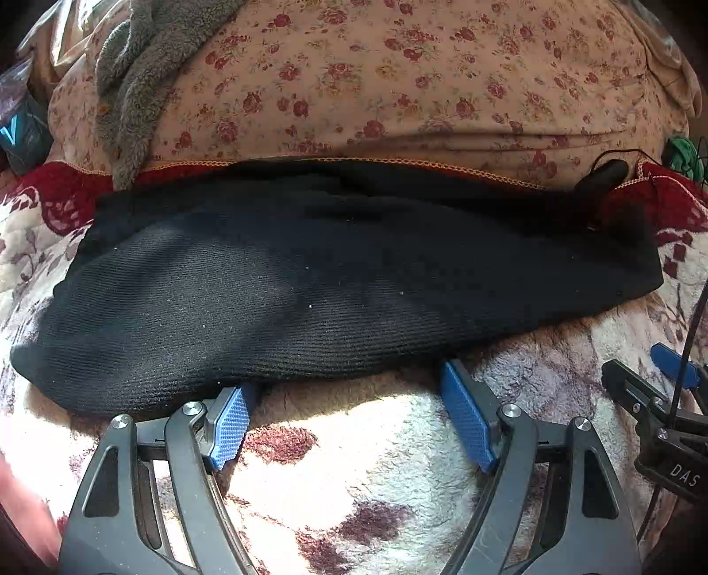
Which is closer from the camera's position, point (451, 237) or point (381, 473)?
point (381, 473)

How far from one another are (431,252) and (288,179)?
14.2 centimetres

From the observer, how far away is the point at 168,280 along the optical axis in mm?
127

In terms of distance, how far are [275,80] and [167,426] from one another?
1.184ft

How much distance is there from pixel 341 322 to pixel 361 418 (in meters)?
0.04

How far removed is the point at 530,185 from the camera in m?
0.28

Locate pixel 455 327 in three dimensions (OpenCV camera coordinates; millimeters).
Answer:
(45, 16, 109)

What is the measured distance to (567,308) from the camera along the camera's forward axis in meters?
0.12

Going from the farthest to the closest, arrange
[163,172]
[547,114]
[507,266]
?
[163,172] > [547,114] > [507,266]

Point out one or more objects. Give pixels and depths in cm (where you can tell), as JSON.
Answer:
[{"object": "grey fluffy towel", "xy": [133, 89]}, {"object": "black pants", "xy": [336, 283], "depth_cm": 12.8}, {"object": "pink floral quilt", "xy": [398, 89], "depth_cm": 25.1}]

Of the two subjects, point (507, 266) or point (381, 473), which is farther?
point (507, 266)

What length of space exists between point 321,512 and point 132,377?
91 millimetres

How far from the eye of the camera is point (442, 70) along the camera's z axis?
9.42 inches

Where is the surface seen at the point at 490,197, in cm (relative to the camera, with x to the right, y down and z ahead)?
(14.6, -9.5, 24.4)

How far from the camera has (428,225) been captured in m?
0.16

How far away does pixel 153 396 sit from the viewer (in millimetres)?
80

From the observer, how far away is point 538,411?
0.283 feet

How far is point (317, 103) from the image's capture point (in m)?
0.27
